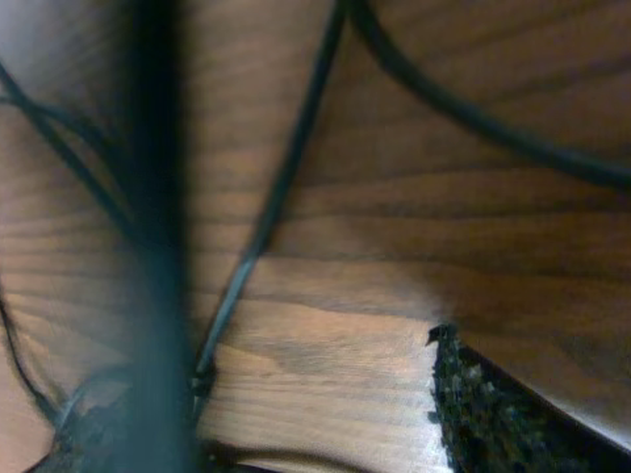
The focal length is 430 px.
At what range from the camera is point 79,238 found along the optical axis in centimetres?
18.4

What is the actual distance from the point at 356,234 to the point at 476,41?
0.051 m

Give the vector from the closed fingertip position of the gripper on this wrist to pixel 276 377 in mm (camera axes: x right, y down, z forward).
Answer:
(-8, 11, 42)

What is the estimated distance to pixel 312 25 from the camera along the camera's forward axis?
0.108m

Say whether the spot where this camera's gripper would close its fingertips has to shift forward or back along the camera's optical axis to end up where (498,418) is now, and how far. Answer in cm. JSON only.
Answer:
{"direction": "back", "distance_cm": 2.1}

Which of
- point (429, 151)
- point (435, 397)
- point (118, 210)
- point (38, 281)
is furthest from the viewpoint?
point (38, 281)

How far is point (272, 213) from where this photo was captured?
0.125m

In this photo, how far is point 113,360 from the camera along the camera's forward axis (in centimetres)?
18.8

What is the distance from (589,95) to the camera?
81 mm

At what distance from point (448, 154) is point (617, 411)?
6.3 cm

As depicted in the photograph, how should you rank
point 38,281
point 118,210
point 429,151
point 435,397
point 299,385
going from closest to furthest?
point 435,397
point 429,151
point 299,385
point 118,210
point 38,281

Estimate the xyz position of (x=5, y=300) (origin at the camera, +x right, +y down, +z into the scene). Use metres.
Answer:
(-0.181, 0.037, 0.239)

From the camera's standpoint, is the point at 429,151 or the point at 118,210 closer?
the point at 429,151

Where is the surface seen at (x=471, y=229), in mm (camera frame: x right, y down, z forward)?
(35, -2, 97)

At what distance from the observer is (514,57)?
0.283 feet

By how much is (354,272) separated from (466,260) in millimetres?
29

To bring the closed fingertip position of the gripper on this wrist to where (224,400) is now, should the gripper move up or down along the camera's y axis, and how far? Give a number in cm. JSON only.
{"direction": "down", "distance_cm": 2.5}

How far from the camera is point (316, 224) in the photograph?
0.118 meters

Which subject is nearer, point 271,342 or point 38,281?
point 271,342

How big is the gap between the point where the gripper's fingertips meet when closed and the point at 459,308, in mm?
42

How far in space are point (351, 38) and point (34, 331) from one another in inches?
8.96

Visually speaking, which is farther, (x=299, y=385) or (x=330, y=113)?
(x=299, y=385)

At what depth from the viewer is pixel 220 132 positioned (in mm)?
130

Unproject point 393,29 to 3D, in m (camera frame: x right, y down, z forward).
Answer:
(0.018, -0.047, 0.098)

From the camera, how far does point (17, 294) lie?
229 millimetres

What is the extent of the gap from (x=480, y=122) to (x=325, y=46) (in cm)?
4.3

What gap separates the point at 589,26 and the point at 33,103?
207 millimetres
